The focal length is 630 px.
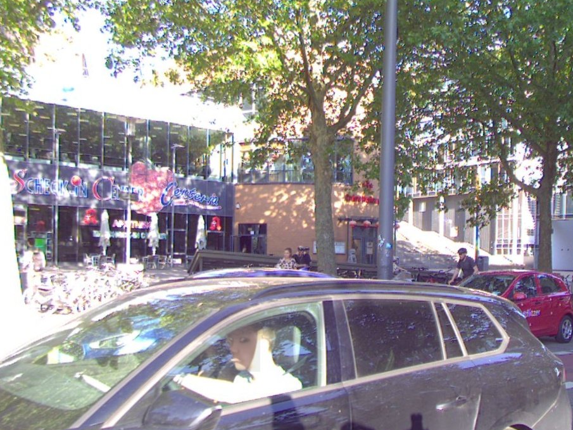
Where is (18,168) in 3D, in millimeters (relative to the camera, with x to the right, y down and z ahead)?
(-15960, -2579, 39043)

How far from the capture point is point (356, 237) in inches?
1980

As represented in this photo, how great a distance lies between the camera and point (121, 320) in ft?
9.33

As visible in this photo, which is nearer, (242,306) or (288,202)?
(242,306)

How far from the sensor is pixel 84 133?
51.1 meters

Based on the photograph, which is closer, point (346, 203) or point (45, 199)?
point (45, 199)

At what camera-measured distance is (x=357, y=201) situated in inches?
1793

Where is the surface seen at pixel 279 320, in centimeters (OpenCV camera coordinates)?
(-3, 47, 287)

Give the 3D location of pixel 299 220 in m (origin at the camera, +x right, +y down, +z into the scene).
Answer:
(1.00, 0.39, 45.21)

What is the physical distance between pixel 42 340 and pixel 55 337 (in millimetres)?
145

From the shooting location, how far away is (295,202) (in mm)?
45311

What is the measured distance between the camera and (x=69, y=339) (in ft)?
9.61

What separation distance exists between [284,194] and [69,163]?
1438 centimetres

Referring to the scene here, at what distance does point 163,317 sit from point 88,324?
56 cm

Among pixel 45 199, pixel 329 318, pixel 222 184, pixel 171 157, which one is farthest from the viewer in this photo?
pixel 222 184

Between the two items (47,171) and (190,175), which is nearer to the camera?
(47,171)

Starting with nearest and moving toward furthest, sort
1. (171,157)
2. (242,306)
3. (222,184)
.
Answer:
(242,306)
(171,157)
(222,184)

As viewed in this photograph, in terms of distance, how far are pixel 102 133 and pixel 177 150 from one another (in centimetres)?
576

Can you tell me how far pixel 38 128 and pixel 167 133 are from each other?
39.1 feet

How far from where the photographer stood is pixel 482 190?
102ft

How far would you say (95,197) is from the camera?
41.4 meters

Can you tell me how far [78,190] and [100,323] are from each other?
39.9 meters

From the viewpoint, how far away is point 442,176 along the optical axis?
31464 mm
